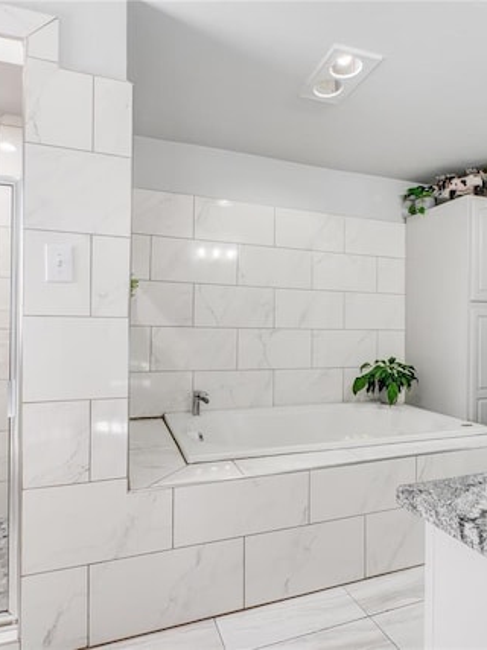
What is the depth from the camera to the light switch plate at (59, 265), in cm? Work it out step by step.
Edge pixels: (59, 243), (59, 283)
Actual span parallel to the image plane ≈ 13.7 cm
Span in pixels = 283 − 243 = 40 px
Focal length ≈ 420 px
Distance = focal length × actual span ÷ span in pixels = 420 × 13.7 ÷ 40 = 143.8 cm
